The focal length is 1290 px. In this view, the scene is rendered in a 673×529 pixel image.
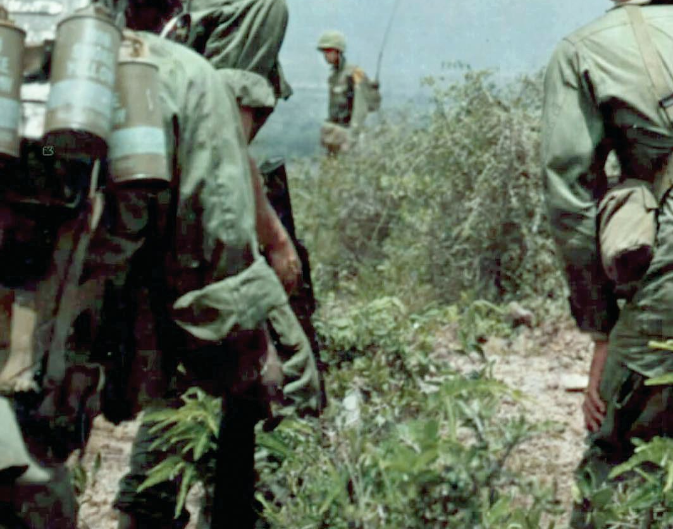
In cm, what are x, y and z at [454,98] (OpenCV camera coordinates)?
(71, -100, 773)

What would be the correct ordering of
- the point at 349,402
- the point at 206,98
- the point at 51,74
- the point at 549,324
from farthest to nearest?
the point at 549,324 > the point at 349,402 > the point at 206,98 > the point at 51,74

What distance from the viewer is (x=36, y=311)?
215 cm

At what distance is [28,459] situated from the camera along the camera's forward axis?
2.13 meters

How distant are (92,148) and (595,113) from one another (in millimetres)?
1943

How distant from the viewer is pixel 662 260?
341 cm

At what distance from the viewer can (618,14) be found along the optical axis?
361cm

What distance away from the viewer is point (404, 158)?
8454mm

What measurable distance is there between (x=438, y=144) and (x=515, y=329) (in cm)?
139

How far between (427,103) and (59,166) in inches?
255

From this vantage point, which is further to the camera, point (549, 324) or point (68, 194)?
point (549, 324)

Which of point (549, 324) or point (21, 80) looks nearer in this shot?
point (21, 80)

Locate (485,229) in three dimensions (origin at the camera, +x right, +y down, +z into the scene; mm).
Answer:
(855, -203, 7379)

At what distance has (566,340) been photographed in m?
6.79

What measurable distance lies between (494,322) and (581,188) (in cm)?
71

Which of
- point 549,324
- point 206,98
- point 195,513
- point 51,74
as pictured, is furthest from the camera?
point 549,324

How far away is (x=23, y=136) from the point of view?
203cm

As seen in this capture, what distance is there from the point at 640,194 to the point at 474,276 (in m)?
3.95

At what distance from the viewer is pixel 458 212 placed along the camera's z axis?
7.57m

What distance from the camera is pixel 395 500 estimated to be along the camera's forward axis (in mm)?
2390

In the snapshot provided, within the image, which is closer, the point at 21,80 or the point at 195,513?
the point at 21,80

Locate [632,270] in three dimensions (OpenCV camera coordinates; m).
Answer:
(0.80, 0.02, 3.46)

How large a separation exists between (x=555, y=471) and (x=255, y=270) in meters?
2.46
